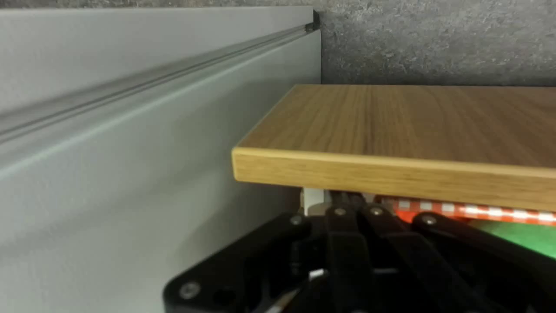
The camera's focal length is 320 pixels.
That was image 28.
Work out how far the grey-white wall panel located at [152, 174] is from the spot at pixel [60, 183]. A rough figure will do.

Around 7 cm, point to point.

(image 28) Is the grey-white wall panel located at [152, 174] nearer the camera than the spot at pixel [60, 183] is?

no

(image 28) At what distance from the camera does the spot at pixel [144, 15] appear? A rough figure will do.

It's about 20 cm away.

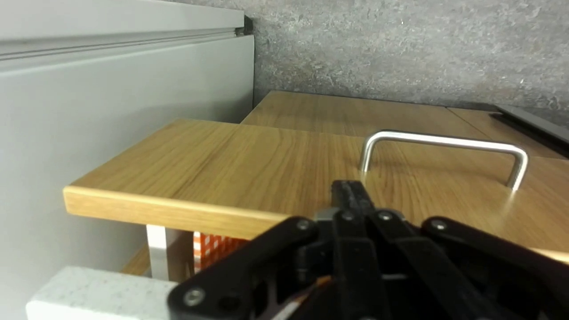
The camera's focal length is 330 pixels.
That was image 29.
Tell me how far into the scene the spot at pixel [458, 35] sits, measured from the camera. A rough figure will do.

87 cm.

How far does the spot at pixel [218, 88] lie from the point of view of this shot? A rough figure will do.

Somewhere near 66 cm.

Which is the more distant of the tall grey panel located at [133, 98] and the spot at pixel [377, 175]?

Probably the tall grey panel located at [133, 98].

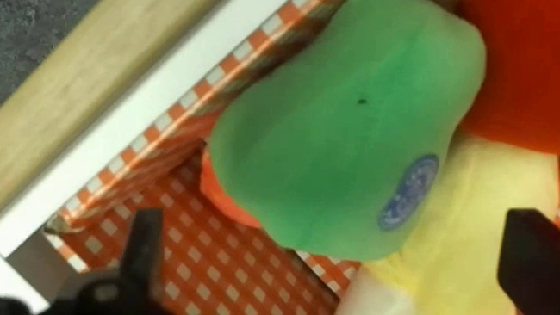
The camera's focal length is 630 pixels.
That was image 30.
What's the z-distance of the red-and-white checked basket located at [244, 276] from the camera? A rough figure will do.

Its depth is about 26 cm.

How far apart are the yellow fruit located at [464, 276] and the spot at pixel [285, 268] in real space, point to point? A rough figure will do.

roughly 8 cm

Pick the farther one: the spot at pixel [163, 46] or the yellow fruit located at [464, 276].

It would be the yellow fruit located at [464, 276].

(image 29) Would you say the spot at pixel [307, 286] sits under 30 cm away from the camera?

yes

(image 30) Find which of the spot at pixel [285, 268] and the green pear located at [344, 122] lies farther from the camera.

The spot at pixel [285, 268].

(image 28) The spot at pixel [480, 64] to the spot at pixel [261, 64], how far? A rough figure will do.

Best guess: 70 cm.

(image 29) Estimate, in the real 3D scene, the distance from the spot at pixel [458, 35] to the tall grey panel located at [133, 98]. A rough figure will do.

Somewhere around 85 cm.

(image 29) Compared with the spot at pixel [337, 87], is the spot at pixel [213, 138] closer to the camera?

yes

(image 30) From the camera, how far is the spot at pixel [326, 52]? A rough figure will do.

Close to 17 cm.

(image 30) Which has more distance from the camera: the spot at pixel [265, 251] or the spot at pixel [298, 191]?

The spot at pixel [265, 251] is the farther one.

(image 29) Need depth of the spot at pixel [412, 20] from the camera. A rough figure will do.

The depth is 87 cm.

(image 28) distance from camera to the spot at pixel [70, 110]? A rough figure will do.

Its depth is about 15 cm.

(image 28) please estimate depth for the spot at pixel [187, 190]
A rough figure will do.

Depth: 26 cm.

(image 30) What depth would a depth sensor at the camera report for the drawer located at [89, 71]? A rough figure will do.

Approximately 15 cm.

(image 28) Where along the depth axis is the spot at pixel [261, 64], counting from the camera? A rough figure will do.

The depth is 41 cm.

